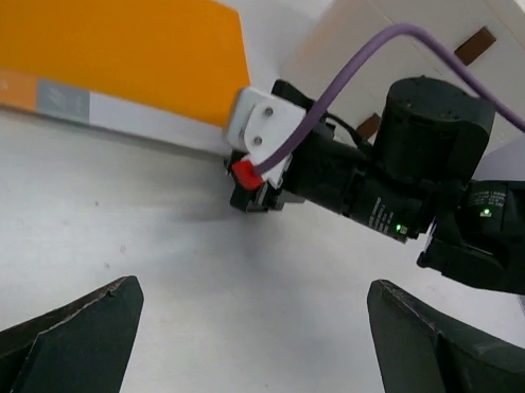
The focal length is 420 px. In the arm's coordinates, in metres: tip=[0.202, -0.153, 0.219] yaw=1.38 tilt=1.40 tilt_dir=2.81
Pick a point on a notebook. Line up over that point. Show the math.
Notebook: at (74, 35)
Going straight down, the gripper lands at: (87, 365)
Error right in the picture ≈ -0.070 m
Error up in the picture ≈ 0.275 m
Picture right, in the arm's axes = (cos(yaw), sin(yaw)) = (cos(1.38), sin(1.38)) = (0.190, 0.982)
Picture up, in the arm's axes = (-sin(yaw), cos(yaw)) = (-0.982, 0.190)
Move = error right × picture right + error up × picture up = -0.070 × (0.190, 0.982) + 0.275 × (-0.982, 0.190) = (-0.283, -0.016) m
New position = tip + move = (0.202, -0.153) + (-0.283, -0.016) = (-0.081, -0.169) m
Distance to move = √((-0.283)² + (-0.016)²) = 0.283 m
Lined up already (within 0.02 m)? 0.283 ≥ 0.02, so no
